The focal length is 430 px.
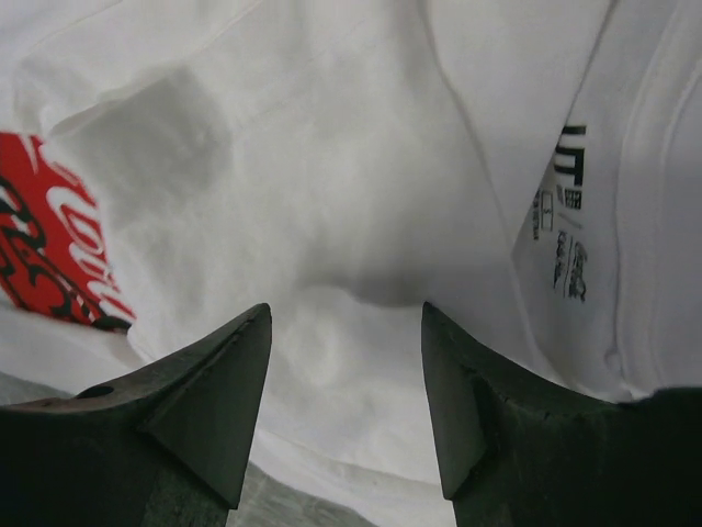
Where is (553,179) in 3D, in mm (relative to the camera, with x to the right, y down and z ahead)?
(54, -23, 121)

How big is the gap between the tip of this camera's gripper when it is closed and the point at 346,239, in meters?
0.03

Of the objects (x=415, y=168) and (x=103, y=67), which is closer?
(x=415, y=168)

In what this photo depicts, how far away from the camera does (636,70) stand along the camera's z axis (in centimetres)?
10.1

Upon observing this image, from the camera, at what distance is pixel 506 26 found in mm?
106

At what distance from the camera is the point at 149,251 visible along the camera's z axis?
0.19 m

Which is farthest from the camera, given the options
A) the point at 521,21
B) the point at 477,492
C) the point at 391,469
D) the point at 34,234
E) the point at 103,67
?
the point at 34,234

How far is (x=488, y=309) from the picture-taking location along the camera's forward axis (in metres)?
0.14

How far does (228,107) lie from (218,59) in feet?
0.05

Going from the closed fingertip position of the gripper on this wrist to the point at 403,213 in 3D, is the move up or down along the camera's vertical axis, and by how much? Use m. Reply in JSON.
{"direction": "up", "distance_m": 0.034}

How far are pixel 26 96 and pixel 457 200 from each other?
203mm

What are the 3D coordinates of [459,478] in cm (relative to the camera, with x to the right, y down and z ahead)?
(2.1, 4.6, 9.0)

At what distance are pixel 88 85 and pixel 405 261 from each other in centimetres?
14.9

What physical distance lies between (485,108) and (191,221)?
0.410ft

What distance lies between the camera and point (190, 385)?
0.264ft

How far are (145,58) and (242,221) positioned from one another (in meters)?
0.07

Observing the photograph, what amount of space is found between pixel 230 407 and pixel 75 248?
0.662 ft

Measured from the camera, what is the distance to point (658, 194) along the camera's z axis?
11.1cm

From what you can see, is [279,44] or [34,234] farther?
[34,234]

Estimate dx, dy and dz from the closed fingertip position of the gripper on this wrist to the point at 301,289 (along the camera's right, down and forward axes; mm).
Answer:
(-18, -7, 20)

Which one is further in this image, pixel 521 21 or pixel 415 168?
pixel 415 168

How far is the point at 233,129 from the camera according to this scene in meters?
0.16

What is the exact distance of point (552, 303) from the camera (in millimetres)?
138

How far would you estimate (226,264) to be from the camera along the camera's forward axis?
0.18 metres

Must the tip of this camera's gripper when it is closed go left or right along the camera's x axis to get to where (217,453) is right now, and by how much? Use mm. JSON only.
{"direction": "left", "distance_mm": 26}

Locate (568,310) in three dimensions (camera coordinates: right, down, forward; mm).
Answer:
(66, 16, 137)

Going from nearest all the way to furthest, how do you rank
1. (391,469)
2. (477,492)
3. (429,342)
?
(477,492)
(429,342)
(391,469)
